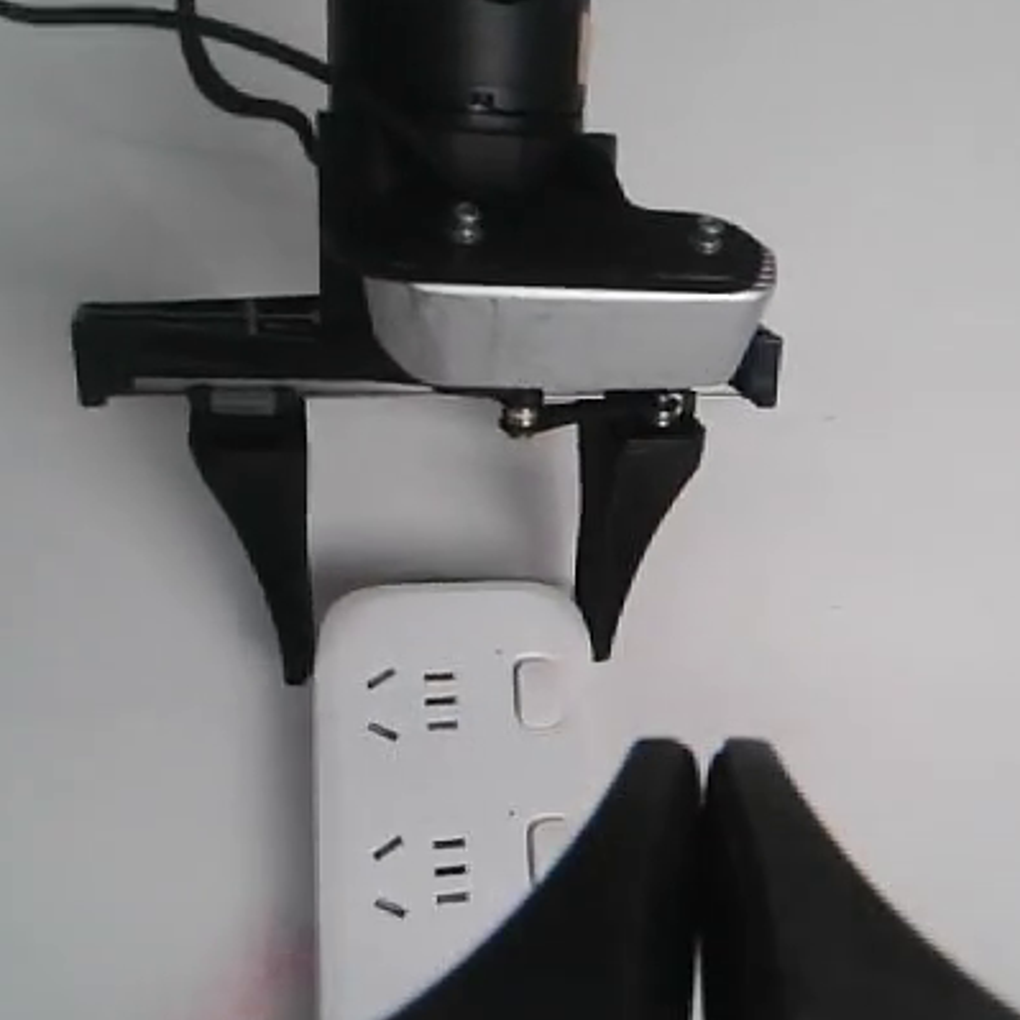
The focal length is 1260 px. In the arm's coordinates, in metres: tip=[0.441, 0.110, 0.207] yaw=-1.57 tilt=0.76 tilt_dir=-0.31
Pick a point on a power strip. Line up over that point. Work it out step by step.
Power strip: at (458, 768)
Going straight down, the gripper lands at: (414, 974)
Error right in the image ≈ 0.003 m
Error up in the image ≈ 0.049 m
Image right, in the arm's axes = (cos(yaw), sin(yaw)) = (cos(-1.57), sin(-1.57)) = (0.001, -1.000)
Image up, in the arm's axes = (-sin(yaw), cos(yaw)) = (1.000, 0.001)
Move = error right · image right + error up · image up = 0.003 · (0.001, -1.000) + 0.049 · (1.000, 0.001) = (0.049, -0.003) m
Target = tip + move = (0.441, 0.110) + (0.049, -0.003) = (0.490, 0.107) m
Length of the move = √(0.049² + (-0.003)²) = 0.049 m
Already lined up (within 0.02 m)? 0.049 ≥ 0.02, so no
